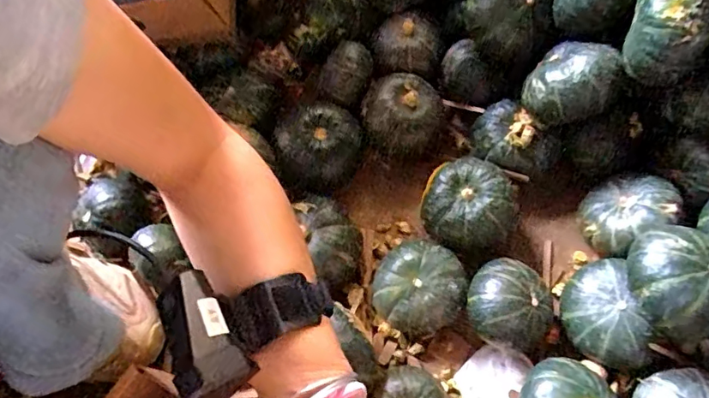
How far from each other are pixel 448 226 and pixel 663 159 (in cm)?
20.9

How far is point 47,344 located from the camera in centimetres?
33.1

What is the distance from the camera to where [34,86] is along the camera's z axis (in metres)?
0.210

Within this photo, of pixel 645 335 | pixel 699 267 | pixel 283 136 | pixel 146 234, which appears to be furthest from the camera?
pixel 283 136

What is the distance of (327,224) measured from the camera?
503 mm

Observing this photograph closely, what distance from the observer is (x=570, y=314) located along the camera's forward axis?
0.462 metres

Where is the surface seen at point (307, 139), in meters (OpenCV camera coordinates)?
(-0.046, -0.059, 0.533)

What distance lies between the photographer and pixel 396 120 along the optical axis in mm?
543

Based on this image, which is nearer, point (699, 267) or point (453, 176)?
point (699, 267)

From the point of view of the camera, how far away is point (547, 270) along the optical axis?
1.745ft

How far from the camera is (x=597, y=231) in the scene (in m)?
0.486

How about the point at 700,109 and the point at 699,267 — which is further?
the point at 700,109

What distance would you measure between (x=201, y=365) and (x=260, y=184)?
122 mm

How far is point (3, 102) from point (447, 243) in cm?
37.8

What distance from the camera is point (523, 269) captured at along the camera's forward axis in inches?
18.27

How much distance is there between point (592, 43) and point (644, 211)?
6.32 inches

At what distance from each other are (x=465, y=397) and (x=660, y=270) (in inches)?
7.86

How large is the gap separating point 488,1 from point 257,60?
259mm

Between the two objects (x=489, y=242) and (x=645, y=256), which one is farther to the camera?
(x=489, y=242)

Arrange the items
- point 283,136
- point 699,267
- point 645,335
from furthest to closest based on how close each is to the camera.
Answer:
1. point 283,136
2. point 645,335
3. point 699,267

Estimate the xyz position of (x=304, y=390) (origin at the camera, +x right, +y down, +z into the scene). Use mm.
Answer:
(-28, 111, 305)

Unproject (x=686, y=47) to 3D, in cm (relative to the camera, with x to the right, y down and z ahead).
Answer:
(25.6, -11.7, 40.0)

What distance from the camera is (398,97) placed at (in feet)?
1.824
